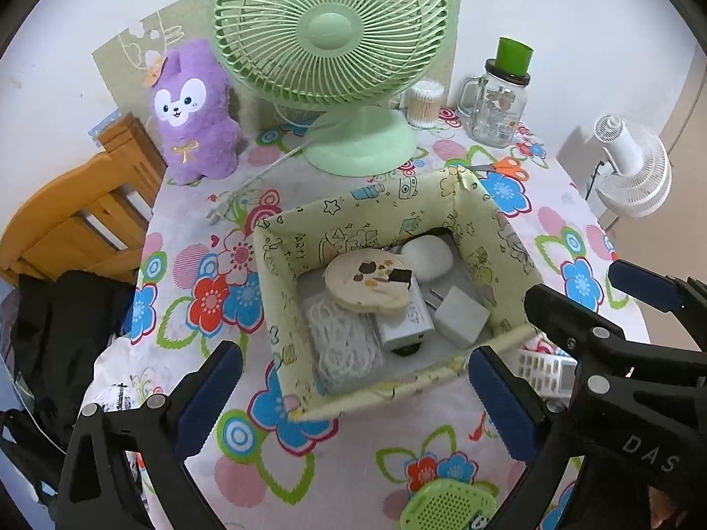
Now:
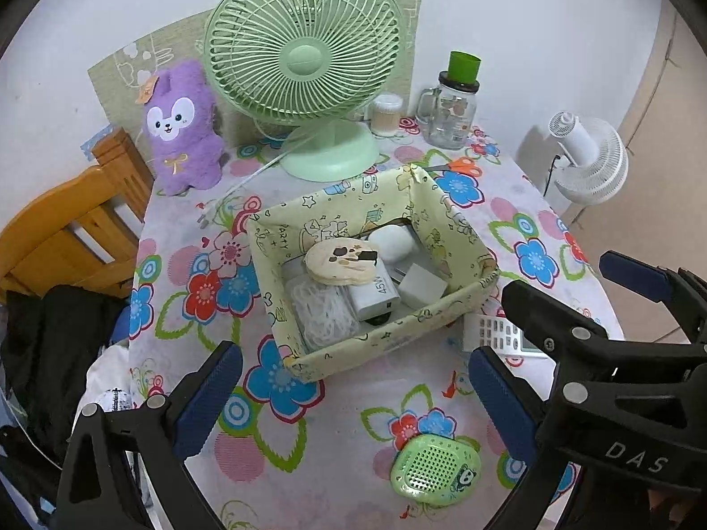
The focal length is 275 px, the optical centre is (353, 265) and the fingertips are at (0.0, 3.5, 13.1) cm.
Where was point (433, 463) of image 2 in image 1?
[447, 508]
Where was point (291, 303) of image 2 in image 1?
[306, 327]
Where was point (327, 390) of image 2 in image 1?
[341, 425]
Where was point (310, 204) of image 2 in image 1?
[333, 210]
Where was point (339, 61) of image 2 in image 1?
[374, 34]
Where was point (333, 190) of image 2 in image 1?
[362, 194]
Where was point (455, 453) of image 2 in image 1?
[472, 499]
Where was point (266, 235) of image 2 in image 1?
[278, 245]
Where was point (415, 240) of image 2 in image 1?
[454, 255]
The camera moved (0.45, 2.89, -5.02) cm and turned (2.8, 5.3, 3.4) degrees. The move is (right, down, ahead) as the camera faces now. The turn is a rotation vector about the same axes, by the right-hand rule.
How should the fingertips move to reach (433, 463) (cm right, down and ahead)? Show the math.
Match in image 1: (447, 508)
Lens distortion: too large to triangulate
Depth ≈ 21.4 cm
Right of the camera ≈ 8.0 cm
Down from the camera ≈ 19.8 cm
From the fingertips = (right, down, depth) − fingertips = (8.0, 19.8, 21.4) − (0.0, 3.5, 13.1) = (8.0, 16.3, 8.3) cm
Between the fingers? no
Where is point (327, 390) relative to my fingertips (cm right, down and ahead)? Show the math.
Match in image 1: (341, 425)
Lens distortion: too large to triangulate
Depth ≈ 26.2 cm
Right of the camera ≈ -2.7 cm
Down from the camera ≈ 12.9 cm
From the fingertips = (right, down, depth) − fingertips = (-2.7, 12.9, 26.2) − (0.0, 3.5, 13.1) = (-2.7, 9.4, 13.1) cm
Between the fingers? no
